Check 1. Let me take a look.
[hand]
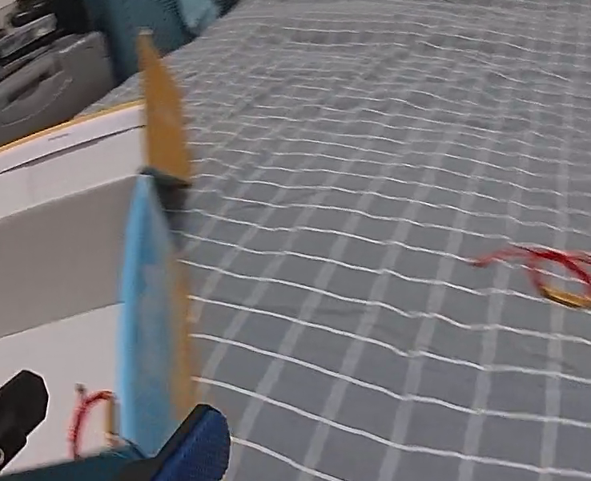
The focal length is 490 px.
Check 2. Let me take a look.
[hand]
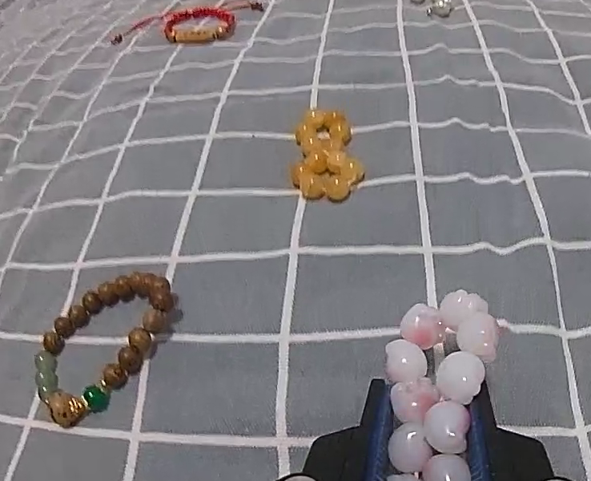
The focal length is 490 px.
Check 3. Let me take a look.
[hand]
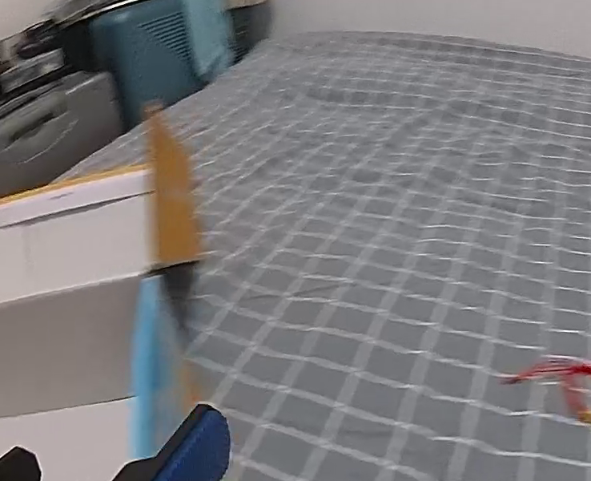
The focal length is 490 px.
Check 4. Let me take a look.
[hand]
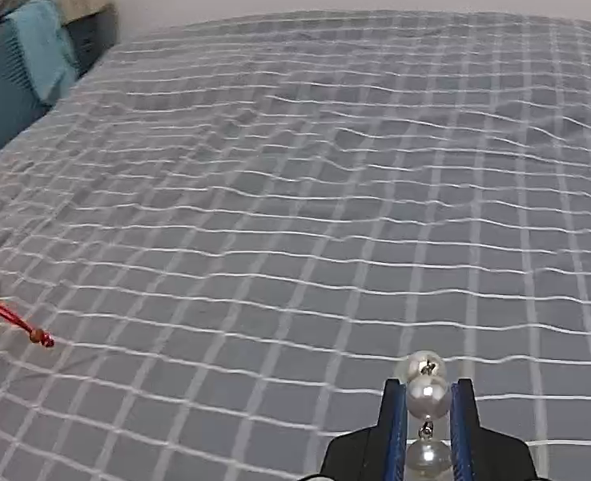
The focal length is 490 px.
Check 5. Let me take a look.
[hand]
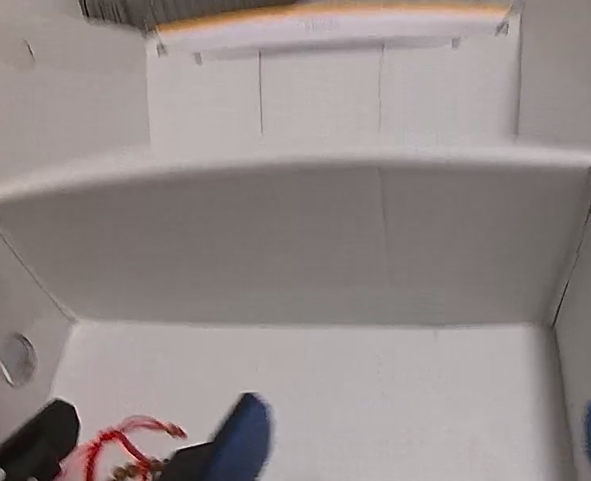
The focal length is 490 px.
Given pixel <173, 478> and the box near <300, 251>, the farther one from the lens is the box near <300, 251>.
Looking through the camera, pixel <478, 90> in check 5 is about 383mm away.
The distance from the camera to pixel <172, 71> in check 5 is 446mm.
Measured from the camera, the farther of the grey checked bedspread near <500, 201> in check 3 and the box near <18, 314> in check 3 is the grey checked bedspread.
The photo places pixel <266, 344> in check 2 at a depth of 162mm.
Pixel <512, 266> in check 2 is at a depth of 165mm.
